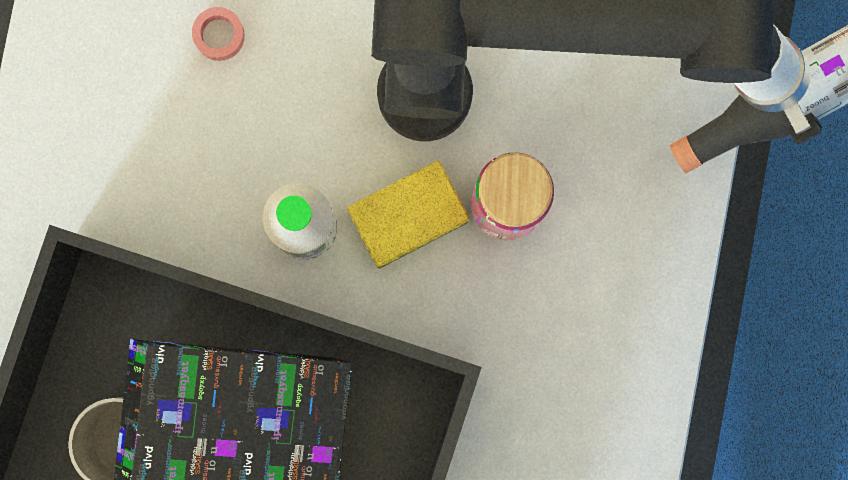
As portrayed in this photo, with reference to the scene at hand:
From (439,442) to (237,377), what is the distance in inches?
9.24

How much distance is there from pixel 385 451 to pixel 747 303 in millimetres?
935

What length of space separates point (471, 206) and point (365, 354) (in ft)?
0.563

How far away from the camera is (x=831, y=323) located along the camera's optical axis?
1.923 m

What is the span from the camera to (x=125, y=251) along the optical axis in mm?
1555

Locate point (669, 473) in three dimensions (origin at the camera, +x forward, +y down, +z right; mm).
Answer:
(1663, 219, 230)

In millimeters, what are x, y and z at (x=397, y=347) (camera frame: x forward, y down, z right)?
(1550, 94, -23)

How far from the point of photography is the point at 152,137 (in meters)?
1.683

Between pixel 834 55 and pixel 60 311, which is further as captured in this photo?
pixel 60 311

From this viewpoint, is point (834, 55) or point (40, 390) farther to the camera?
point (40, 390)

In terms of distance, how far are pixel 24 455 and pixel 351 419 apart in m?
0.308

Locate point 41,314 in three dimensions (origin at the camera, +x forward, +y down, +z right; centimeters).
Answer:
(158.9, 6.7, -34.3)

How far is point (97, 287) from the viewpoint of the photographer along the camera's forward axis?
1670mm

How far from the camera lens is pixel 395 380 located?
1665mm

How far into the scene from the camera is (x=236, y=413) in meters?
1.522

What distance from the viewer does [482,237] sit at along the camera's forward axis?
167.8 cm

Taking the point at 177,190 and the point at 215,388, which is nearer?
the point at 215,388

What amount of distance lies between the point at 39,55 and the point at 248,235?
0.866ft

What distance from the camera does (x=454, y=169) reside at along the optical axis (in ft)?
5.520

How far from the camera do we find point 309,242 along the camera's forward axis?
1558mm

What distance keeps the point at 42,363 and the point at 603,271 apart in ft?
1.755
